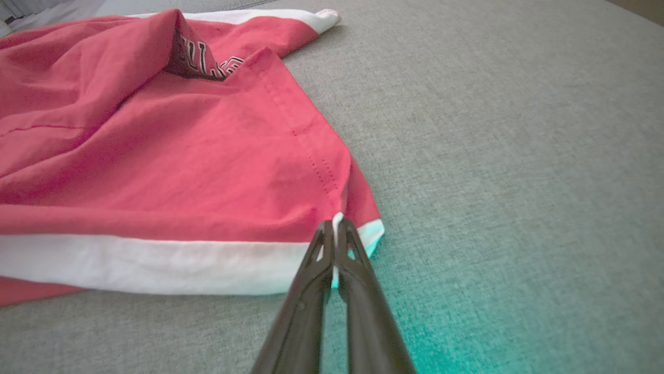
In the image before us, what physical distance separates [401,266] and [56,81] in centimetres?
23.1

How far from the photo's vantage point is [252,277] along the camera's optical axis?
10.2 cm

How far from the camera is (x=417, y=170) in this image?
12.4 centimetres

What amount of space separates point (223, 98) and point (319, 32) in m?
0.10

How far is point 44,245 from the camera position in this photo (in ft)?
0.35

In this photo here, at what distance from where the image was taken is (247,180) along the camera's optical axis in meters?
0.12

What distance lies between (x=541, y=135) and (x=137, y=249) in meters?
0.20

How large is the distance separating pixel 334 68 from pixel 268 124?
0.07 m

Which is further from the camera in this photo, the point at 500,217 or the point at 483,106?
the point at 483,106

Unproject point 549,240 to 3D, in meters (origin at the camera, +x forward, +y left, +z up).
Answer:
(0.104, -0.090, -0.013)

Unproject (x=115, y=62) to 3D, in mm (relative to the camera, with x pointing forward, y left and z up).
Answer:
(130, 114, 77)

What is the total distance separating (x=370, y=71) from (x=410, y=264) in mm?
130

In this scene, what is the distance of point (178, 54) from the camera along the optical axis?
147 millimetres

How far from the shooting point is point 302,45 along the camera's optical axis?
0.19 m

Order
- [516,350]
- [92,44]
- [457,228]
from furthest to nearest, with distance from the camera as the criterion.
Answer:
[92,44]
[457,228]
[516,350]

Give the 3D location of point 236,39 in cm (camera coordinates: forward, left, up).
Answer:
(18.3, 6.9, 12.2)

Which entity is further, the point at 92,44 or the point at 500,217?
the point at 92,44

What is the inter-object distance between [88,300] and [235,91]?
0.13 meters

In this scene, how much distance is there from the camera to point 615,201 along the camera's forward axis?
110 millimetres

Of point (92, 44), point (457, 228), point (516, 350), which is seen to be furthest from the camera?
point (92, 44)

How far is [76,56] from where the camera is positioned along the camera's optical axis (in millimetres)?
149

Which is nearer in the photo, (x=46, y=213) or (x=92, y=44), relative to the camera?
(x=46, y=213)

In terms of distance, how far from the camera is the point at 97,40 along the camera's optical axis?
0.14 metres
